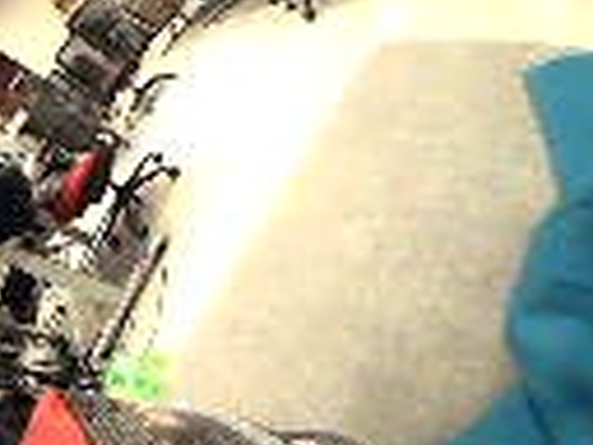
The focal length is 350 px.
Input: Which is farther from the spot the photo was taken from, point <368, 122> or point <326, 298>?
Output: point <368, 122>
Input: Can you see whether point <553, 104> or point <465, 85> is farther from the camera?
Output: point <465, 85>
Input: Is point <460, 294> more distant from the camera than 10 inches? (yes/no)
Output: No.
